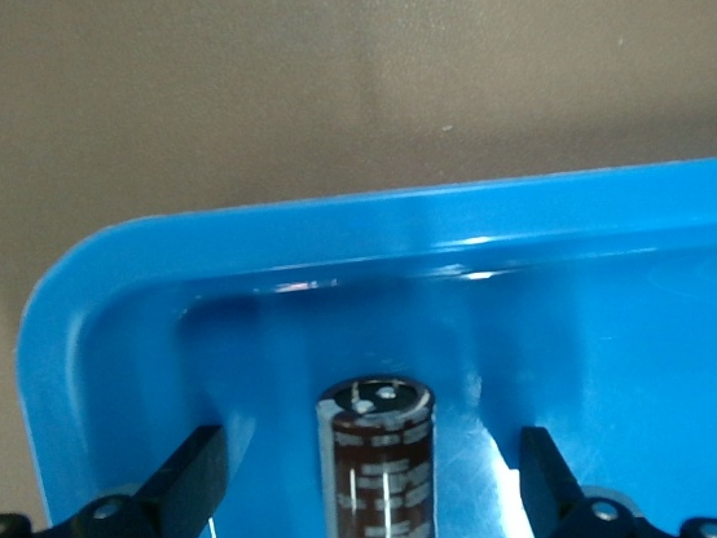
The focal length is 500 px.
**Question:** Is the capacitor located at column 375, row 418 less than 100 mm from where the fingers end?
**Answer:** yes

